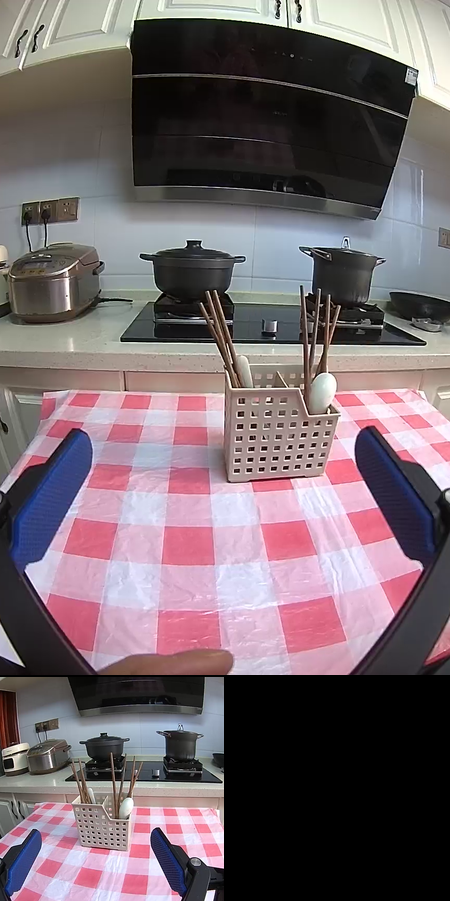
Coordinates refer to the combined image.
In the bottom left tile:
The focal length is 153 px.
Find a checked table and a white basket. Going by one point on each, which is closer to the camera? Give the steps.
Checked table: at (95, 887), depth ≈ 29.3 cm
White basket: at (102, 826), depth ≈ 38.3 cm
Comparison: 29.3 < 38.3
Answer: checked table
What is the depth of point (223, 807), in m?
0.523
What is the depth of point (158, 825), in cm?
49.3
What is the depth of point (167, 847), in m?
0.090
